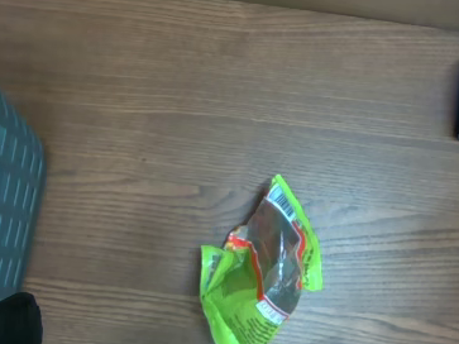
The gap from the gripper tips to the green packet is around 319 mm.
